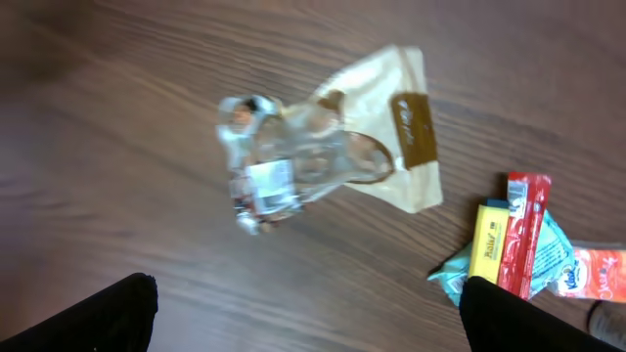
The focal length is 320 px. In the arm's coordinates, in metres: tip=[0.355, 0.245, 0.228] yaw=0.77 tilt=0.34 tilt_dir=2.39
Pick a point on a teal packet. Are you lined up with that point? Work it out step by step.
Teal packet: at (555, 249)
Going straight down, the gripper lands at: (314, 193)
Offset right in the picture ≈ 0.221 m
Offset up in the picture ≈ -0.048 m
Picture right, in the arm's axes = (cos(yaw), sin(yaw)) = (cos(0.77), sin(0.77)) = (0.718, 0.696)
Picture up, in the arm's axes = (-sin(yaw), cos(yaw)) = (-0.696, 0.718)
Move = offset right * picture right + offset up * picture up = 0.221 * (0.718, 0.696) + (-0.048) * (-0.696, 0.718) = (0.192, 0.119) m
New position = tip + move = (0.355, 0.245) + (0.192, 0.119) = (0.547, 0.364) m
Distance to move = sqrt(0.192^2 + 0.119^2) = 0.226 m
Lined up (within 0.02 m)? 0.226 >= 0.02, so no
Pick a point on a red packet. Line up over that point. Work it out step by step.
Red packet: at (529, 185)
Going straight down, the gripper lands at: (314, 193)
Offset right in the picture ≈ 0.196 m
Offset up in the picture ≈ 0.010 m
Picture right, in the arm's axes = (cos(yaw), sin(yaw)) = (cos(0.77), sin(0.77)) = (0.718, 0.696)
Picture up, in the arm's axes = (-sin(yaw), cos(yaw)) = (-0.696, 0.718)
Move = offset right * picture right + offset up * picture up = 0.196 * (0.718, 0.696) + 0.010 * (-0.696, 0.718) = (0.134, 0.144) m
New position = tip + move = (0.355, 0.245) + (0.134, 0.144) = (0.489, 0.389) m
Distance to move = sqrt(0.134^2 + 0.144^2) = 0.197 m
Lined up before the move (within 0.02 m)? 0.197 >= 0.02, so no
